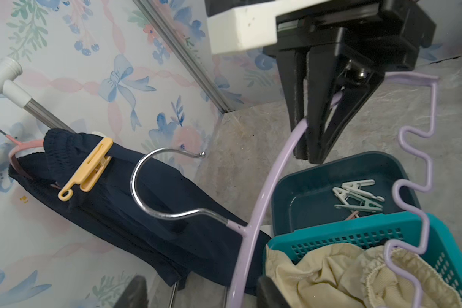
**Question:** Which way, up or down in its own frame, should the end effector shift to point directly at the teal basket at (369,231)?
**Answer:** Down

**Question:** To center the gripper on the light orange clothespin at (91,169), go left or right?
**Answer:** Left

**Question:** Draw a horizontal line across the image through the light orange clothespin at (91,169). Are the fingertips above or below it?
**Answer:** Below

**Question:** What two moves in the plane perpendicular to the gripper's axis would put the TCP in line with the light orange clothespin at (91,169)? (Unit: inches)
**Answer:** Left 4.8 in, down 2.3 in

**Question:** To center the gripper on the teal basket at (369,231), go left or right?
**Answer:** Right

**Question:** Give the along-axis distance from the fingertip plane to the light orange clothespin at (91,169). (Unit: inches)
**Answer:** Approximately 6.6 in

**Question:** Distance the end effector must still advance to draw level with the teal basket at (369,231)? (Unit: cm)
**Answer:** Approximately 22.5 cm

